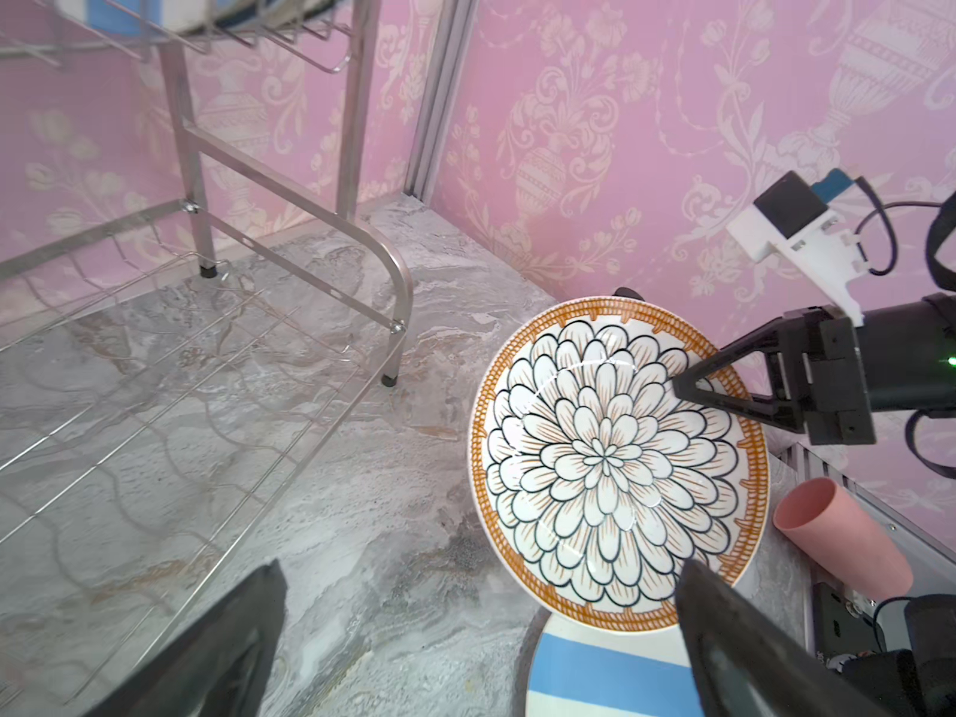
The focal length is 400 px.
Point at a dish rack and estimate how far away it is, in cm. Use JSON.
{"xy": [108, 447], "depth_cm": 30.6}
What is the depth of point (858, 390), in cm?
21.3
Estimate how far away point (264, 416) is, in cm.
36.1
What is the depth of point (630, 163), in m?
0.555
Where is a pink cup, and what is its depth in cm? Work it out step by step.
Position in the image: (822, 519)
Edge pixels: (825, 568), (869, 516)
Span in the image = √((869 - 825)² + (568 - 516)²) = 68 px
Physical span ≈ 6.9 cm
Depth = focal length · physical span / span in the image = 400 · 6.9 / 68 = 40.6 cm
